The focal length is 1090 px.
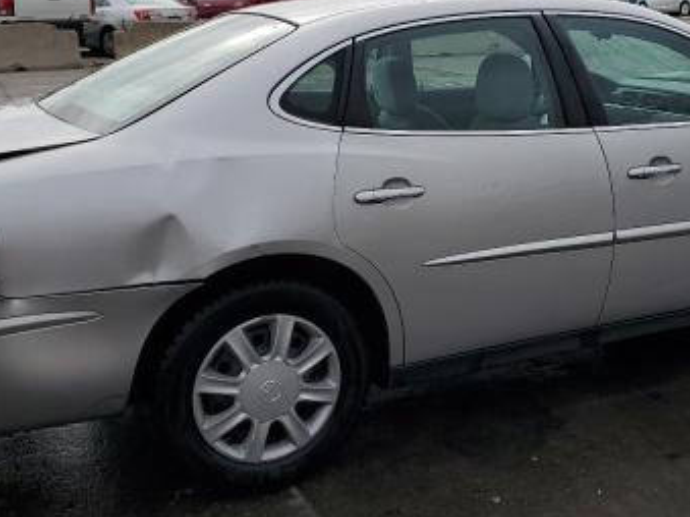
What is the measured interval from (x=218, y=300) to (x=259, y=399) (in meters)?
0.37

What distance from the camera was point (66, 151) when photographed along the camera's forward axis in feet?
11.2

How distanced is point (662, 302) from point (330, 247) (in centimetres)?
143

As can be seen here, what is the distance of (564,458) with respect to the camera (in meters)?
3.80

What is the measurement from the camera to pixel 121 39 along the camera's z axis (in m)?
20.8

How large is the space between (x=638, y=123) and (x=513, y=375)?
1234 millimetres

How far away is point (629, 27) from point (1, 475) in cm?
283

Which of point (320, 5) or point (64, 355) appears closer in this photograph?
point (64, 355)

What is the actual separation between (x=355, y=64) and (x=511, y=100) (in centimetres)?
61

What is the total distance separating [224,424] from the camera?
356 cm

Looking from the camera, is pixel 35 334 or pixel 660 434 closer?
pixel 35 334

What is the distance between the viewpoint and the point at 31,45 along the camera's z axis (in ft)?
65.2

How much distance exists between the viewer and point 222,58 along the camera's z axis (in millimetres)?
3777

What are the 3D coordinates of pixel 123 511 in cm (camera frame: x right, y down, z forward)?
(-70, 80, 360)

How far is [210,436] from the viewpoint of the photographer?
354 cm

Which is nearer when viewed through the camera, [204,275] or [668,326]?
[204,275]

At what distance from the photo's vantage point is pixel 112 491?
148 inches

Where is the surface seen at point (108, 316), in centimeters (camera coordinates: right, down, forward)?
(-69, 17, 331)

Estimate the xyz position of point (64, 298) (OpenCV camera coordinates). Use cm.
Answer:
(-81, 11, 325)

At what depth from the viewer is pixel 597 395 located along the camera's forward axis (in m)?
4.35

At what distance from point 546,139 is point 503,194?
0.97 feet
